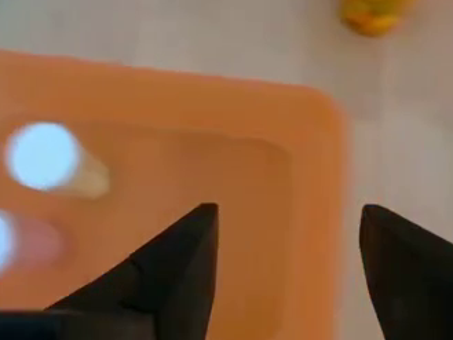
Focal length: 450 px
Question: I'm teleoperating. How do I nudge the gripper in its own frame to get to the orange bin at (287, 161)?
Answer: 1.0 cm to the right / 3.4 cm down / 13.4 cm forward

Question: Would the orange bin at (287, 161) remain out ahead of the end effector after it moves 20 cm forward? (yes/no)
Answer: No

